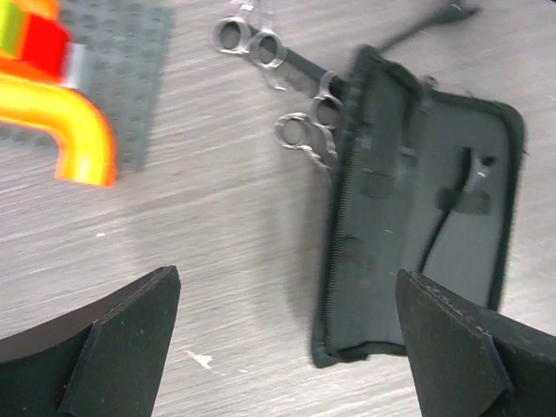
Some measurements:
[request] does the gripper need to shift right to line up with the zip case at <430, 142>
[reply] yes
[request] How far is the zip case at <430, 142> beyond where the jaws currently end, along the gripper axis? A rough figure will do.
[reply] 176 mm
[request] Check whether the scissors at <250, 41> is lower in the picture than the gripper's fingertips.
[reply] no
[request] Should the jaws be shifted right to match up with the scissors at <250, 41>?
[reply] no
